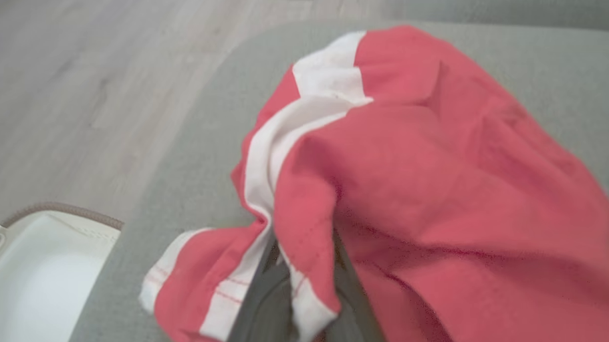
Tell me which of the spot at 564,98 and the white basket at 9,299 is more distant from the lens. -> I think the white basket at 9,299.
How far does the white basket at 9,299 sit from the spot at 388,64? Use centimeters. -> It's about 56.0 centimeters.
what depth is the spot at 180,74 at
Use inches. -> It's roughly 34.8 inches from the lens.
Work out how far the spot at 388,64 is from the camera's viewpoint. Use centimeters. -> The depth is 18.1 centimeters.
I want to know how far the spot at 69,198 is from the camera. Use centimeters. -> The camera is 65.6 centimeters from the spot at 69,198.
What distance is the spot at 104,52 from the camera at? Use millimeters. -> It's roughly 967 millimeters from the lens.
